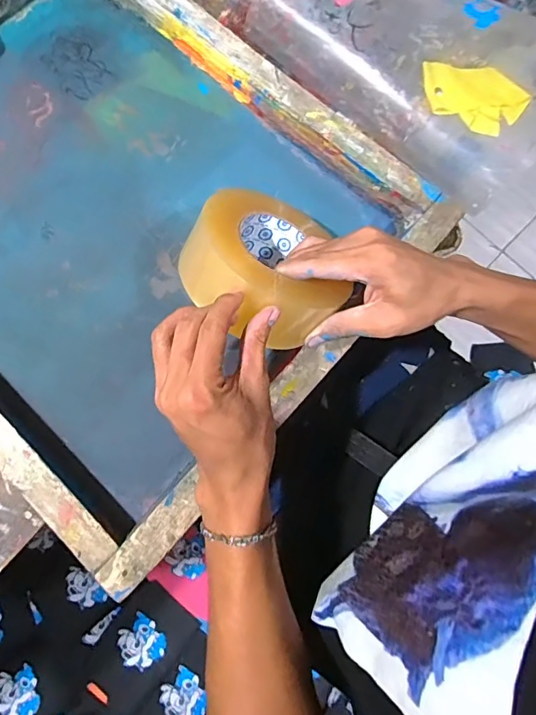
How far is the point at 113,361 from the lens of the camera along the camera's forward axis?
41.6 cm

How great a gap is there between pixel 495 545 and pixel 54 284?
0.39m

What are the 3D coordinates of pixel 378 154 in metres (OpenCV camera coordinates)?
(0.103, -0.204, 0.452)

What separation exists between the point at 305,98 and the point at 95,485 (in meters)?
0.43

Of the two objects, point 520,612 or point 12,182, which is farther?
point 12,182

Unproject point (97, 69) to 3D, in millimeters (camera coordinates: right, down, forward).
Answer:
(-193, -326, 452)

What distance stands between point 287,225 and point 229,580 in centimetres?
28.3

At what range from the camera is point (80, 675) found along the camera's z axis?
3.072 feet

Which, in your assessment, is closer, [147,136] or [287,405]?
[287,405]

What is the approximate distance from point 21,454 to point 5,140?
32.6 cm

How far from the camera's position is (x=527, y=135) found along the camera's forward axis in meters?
1.21

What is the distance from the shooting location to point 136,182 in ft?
1.46

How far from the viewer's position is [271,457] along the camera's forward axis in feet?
1.04

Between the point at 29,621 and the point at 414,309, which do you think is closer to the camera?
the point at 414,309

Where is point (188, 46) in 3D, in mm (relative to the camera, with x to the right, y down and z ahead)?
(-92, -351, 464)

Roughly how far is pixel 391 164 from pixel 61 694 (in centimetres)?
111.7

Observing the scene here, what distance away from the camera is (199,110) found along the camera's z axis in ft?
1.53

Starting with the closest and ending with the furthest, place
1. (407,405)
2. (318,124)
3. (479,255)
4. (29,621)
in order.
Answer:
(318,124), (407,405), (29,621), (479,255)

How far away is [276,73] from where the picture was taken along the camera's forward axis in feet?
1.48

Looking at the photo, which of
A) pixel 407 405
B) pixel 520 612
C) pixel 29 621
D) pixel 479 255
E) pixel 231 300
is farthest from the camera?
pixel 479 255

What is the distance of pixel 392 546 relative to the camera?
1.102 ft

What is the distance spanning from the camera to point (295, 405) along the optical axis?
0.40m

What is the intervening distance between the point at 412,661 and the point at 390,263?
0.751 feet
